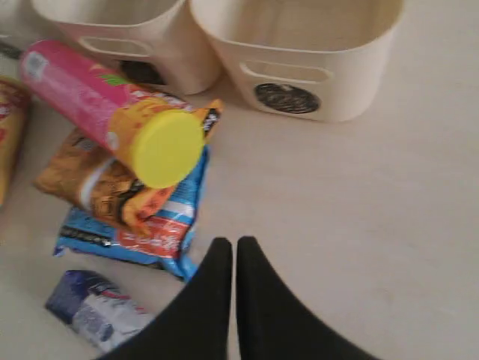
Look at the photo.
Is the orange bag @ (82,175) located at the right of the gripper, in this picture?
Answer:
No.
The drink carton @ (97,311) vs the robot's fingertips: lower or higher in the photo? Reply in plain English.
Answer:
In the photo, the drink carton @ (97,311) appears lower than the robot's fingertips.
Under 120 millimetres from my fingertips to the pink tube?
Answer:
No.
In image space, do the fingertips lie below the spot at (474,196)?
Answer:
Yes.
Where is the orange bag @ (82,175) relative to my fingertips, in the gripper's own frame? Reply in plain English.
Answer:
It's 144 millimetres left, 61 millimetres down and 226 millimetres forward in the gripper's frame.
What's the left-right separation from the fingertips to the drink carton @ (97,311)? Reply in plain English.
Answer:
129 millimetres left, roughly.
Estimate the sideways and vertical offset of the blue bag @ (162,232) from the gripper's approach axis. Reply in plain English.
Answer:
To center the blue bag @ (162,232) on the tool axis, the gripper moves 70 millimetres left and 115 millimetres down.
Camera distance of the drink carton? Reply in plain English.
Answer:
Estimated at 349 millimetres.
